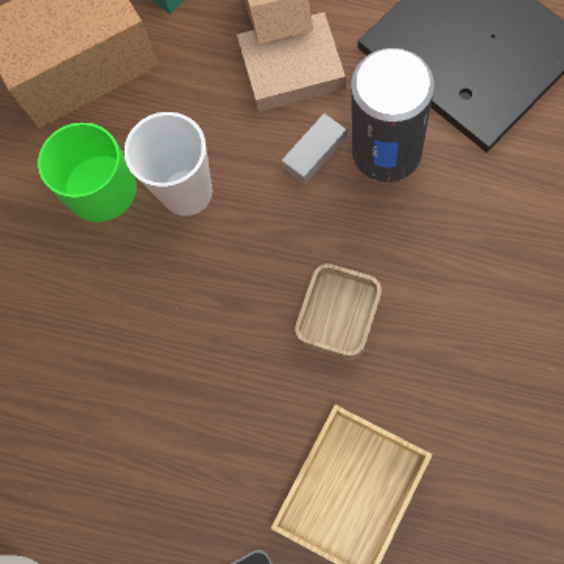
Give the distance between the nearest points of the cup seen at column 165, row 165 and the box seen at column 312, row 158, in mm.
66 mm
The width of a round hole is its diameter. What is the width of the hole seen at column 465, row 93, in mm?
13 mm
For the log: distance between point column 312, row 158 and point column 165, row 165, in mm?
134 mm
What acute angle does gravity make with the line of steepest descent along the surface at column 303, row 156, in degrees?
90 deg
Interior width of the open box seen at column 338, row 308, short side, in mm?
55 mm
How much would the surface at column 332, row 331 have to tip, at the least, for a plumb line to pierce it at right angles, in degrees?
0 deg
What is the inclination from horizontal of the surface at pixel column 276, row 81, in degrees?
0 deg
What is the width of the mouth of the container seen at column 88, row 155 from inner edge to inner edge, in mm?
66 mm
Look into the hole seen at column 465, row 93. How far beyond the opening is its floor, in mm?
8 mm
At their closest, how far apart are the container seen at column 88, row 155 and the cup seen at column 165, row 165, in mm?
16 mm
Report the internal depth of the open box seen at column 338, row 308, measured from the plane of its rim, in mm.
18 mm
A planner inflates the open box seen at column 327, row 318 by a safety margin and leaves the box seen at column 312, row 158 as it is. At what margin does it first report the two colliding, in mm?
88 mm
